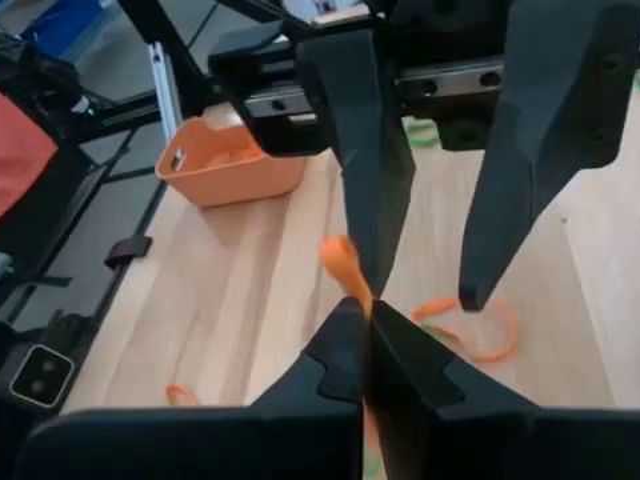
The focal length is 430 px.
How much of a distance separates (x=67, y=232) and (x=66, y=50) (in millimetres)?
1891

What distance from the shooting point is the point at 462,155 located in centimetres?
39.1

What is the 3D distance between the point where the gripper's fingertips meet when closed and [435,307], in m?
0.21

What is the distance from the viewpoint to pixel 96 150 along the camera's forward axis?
2650 millimetres

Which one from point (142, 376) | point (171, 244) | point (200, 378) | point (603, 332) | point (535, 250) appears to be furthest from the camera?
point (171, 244)

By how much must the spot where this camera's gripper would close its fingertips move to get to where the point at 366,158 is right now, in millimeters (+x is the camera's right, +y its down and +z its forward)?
(1, -42, 14)

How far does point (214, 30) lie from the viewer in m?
3.19

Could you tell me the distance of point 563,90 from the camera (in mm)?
104

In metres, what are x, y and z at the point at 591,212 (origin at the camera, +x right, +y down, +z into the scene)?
(0.196, -0.020, 0.307)

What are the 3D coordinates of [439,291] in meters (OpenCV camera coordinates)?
(0.087, 0.037, 0.313)

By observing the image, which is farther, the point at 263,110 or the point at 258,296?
the point at 258,296

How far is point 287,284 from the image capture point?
37.1 centimetres

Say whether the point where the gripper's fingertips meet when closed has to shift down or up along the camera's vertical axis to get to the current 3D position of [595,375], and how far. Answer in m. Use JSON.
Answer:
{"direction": "down", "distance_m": 0.058}

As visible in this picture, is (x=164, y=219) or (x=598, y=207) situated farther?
(x=164, y=219)

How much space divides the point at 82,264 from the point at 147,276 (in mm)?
1730

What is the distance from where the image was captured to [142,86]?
9.646 feet

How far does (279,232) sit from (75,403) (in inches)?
9.13

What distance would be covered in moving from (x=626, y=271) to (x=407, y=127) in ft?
0.80

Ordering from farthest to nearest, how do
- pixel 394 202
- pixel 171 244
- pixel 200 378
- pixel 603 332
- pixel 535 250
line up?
pixel 171 244, pixel 200 378, pixel 535 250, pixel 603 332, pixel 394 202

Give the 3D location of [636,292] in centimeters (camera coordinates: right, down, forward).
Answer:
(19.5, 3.2, 26.1)

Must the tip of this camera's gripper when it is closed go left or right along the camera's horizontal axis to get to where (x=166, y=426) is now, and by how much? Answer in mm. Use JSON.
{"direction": "left", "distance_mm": 25}

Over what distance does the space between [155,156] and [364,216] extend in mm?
2408

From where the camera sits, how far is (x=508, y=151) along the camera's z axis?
0.343ft

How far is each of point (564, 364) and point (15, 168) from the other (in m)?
2.37

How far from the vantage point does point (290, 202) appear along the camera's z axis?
438 millimetres

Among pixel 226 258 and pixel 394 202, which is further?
pixel 226 258

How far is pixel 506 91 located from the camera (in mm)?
110
